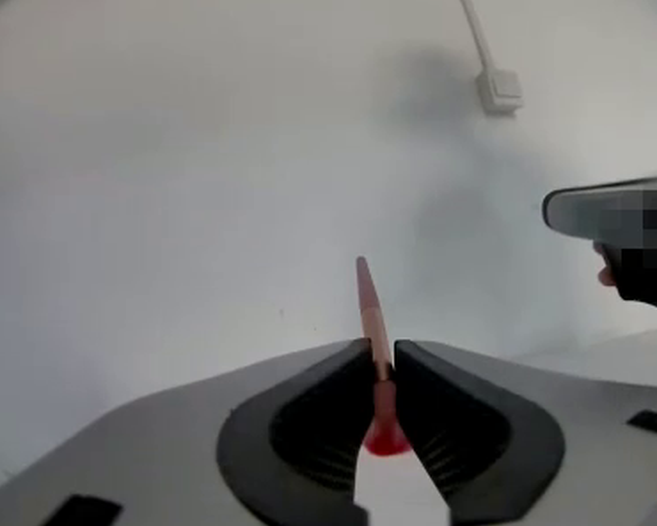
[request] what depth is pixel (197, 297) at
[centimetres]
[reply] 47.7
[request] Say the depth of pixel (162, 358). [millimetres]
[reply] 493
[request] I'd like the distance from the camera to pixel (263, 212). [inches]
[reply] 18.0
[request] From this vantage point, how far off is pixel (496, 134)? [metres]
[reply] 0.430
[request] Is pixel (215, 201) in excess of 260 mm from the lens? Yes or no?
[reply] Yes.
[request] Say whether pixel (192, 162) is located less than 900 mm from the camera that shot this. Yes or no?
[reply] Yes.
